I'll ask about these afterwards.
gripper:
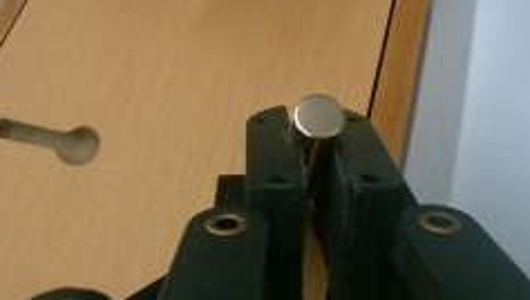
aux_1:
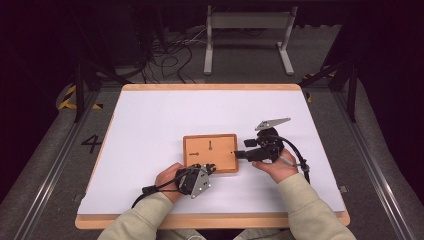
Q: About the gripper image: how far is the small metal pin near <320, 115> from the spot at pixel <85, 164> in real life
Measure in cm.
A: 6.0
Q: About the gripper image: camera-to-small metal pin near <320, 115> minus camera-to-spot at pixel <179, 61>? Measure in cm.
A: -3.8
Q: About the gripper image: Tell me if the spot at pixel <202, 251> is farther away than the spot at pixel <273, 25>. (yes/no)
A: no
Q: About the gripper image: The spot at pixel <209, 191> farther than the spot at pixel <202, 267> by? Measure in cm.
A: 4.7
